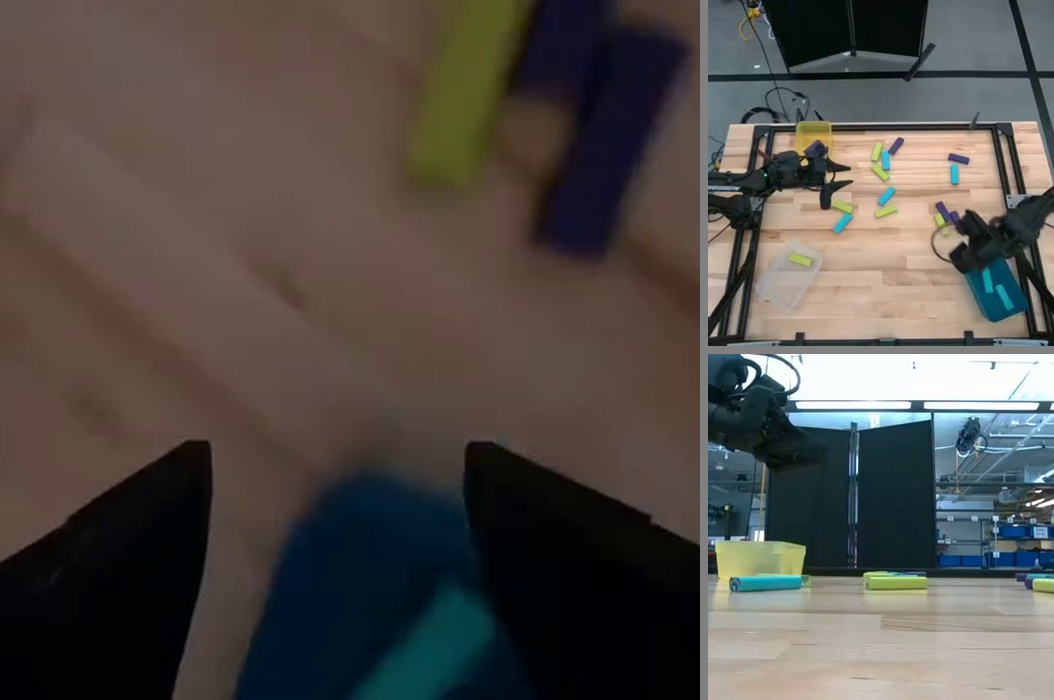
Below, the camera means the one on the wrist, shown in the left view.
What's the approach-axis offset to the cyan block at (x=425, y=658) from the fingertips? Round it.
8 cm
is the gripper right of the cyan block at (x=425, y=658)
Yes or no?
no
